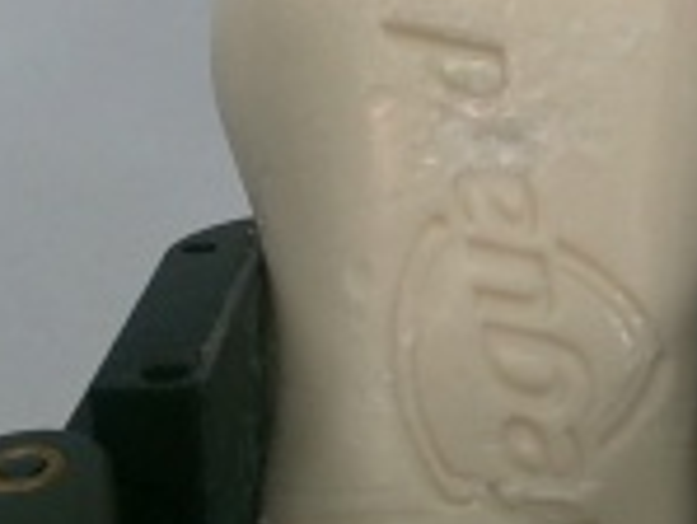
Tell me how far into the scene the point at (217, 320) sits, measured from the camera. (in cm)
8.2 centimeters

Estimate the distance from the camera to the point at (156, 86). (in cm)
19.5 centimeters

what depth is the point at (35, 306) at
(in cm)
18.1 centimeters

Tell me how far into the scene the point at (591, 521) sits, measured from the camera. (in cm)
7.6 centimeters

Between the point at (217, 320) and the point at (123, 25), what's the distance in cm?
13.1 centimeters

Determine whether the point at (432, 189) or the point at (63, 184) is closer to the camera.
the point at (432, 189)

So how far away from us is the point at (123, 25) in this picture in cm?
19.9 centimeters

